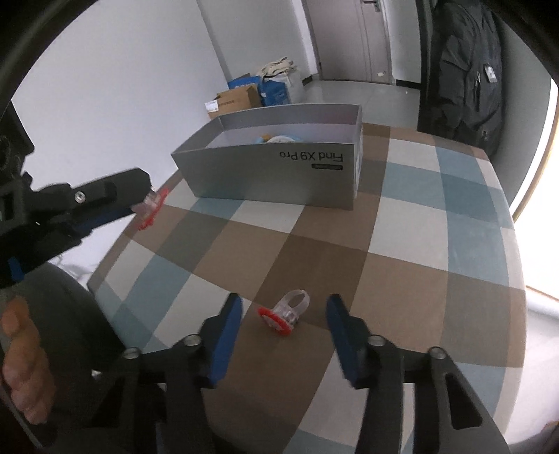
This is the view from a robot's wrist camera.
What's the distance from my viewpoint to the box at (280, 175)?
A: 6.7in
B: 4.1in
A
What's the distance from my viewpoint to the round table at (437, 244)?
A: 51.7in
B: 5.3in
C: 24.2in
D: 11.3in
B
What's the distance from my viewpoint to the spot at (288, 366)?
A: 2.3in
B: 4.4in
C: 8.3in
B
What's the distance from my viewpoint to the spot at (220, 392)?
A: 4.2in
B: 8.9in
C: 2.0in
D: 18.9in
A
